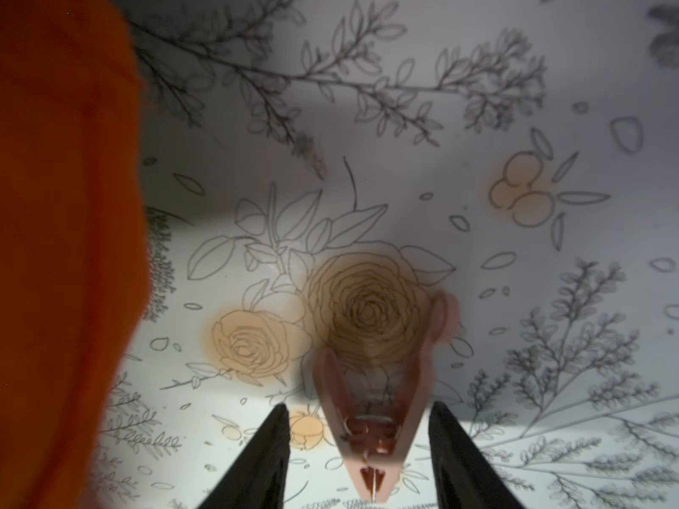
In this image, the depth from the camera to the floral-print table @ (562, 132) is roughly 6 cm.
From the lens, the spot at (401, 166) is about 7 cm away.
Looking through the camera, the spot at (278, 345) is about 10 cm away.
